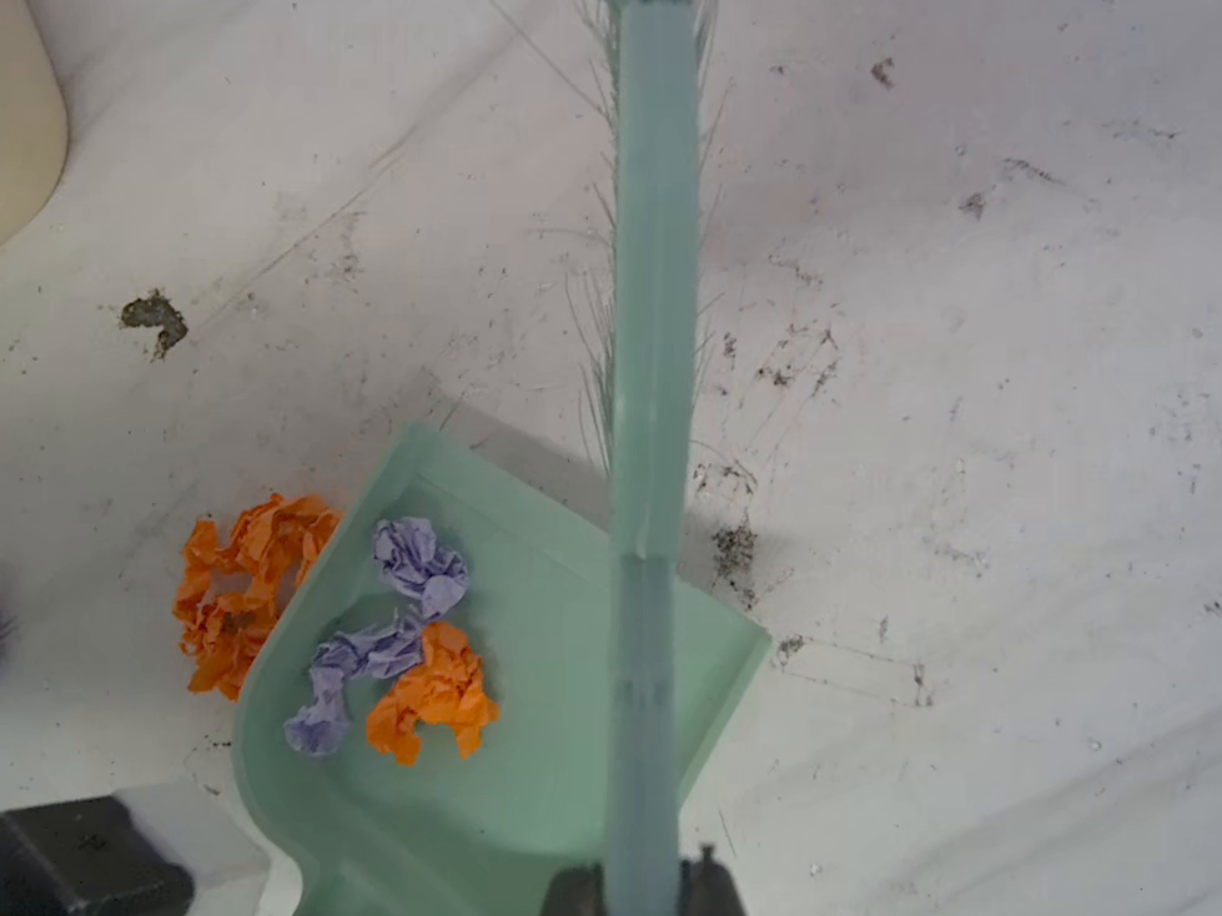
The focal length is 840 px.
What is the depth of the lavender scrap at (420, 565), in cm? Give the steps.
Actual size ≈ 3.8 cm
Edges: (380, 523), (457, 603)
Apparent size = √((457 − 380)² + (603 − 523)²) = 111 px
Depth = focal length × actual size ÷ apparent size = 840 × 3.8 ÷ 111 = 28.8 cm
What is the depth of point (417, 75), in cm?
33.8
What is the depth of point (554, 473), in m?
0.312
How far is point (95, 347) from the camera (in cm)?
35.5
